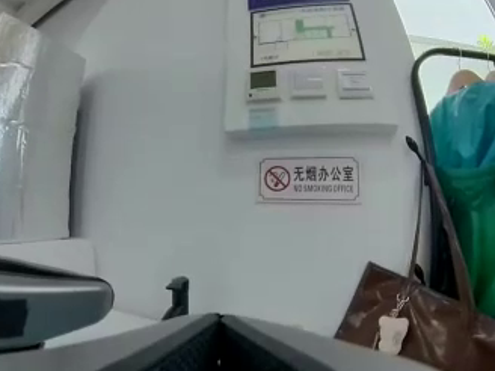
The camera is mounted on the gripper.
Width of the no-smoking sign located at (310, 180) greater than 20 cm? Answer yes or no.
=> No
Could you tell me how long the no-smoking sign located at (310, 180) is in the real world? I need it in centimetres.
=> Maybe 23.7 cm.
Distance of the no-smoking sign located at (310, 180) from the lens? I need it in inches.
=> Looks like 20.6 in.
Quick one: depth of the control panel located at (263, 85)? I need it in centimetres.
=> Roughly 52.3 cm.
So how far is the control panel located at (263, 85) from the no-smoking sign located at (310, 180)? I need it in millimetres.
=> Roughly 262 mm in a straight line.
